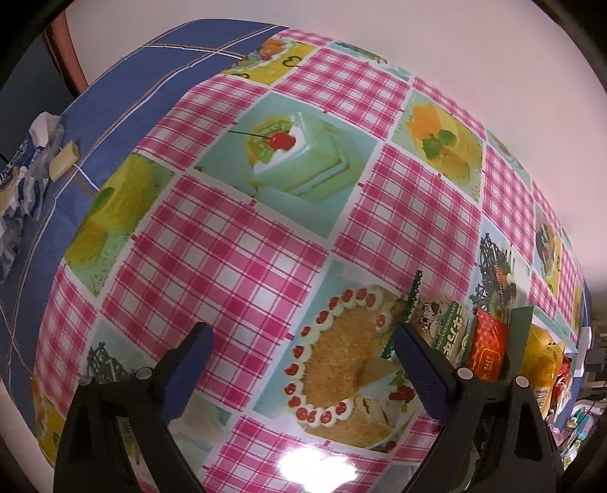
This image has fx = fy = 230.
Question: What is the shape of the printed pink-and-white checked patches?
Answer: The pink-and-white checked patches are roughly square.

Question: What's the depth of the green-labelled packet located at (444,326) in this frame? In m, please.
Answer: 0.133 m

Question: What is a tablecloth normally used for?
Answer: Covering and protecting a table

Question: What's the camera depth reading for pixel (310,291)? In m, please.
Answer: 0.147 m

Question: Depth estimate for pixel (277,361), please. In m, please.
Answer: 0.133 m

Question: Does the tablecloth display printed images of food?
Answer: Yes, the tablecloth displays printed images of food.

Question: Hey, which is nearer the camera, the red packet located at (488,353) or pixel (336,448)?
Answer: Pixel (336,448)

